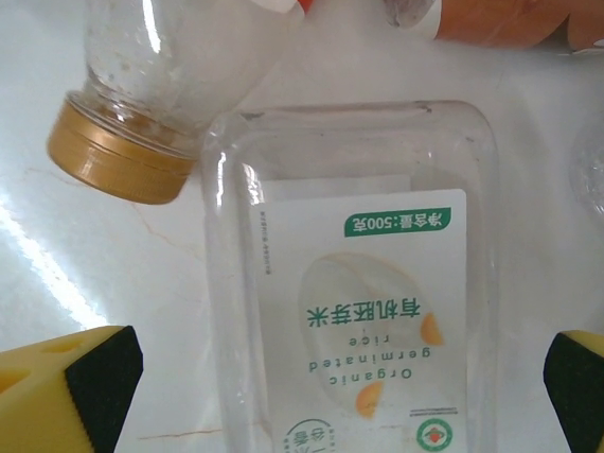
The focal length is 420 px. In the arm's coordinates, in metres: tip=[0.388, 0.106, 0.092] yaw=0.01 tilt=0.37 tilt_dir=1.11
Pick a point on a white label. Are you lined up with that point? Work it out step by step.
White label: pixel (361, 275)
Going straight down, the gripper lands at: (327, 305)
Error right in the image ~ 0.010 m
Error up in the image ~ 0.009 m
Image right, in the arm's axes = (cos(yaw), sin(yaw)) = (cos(0.01), sin(0.01)) = (1.000, 0.010)
Image up, in the arm's axes = (-sin(yaw), cos(yaw)) = (-0.010, 1.000)
Move = error right * image right + error up * image up = 0.010 * (1.000, 0.010) + 0.009 * (-0.010, 1.000) = (0.010, 0.009) m
New position = tip + move = (0.388, 0.106) + (0.010, 0.009) = (0.398, 0.115) m
Length of the move = sqrt(0.010**2 + 0.009**2) = 0.013 m
Lined up (within 0.02 m)? 0.013 < 0.02, so yes
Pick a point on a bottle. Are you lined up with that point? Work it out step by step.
Bottle: pixel (192, 22)
Going straight down, the gripper lands at: (327, 305)
Error right in the image ~ -0.035 m
Error up in the image ~ 0.078 m
Image right, in the arm's axes = (cos(yaw), sin(yaw)) = (cos(0.01), sin(0.01)) = (1.000, 0.010)
Image up, in the arm's axes = (-sin(yaw), cos(yaw)) = (-0.010, 1.000)
Move = error right * image right + error up * image up = -0.035 * (1.000, 0.010) + 0.078 * (-0.010, 1.000) = (-0.036, 0.078) m
New position = tip + move = (0.388, 0.106) + (-0.036, 0.078) = (0.352, 0.184) m
Length of the move = sqrt((-0.036)**2 + 0.078**2) = 0.086 m
Lined up (within 0.02 m)? 0.086 >= 0.02, so no
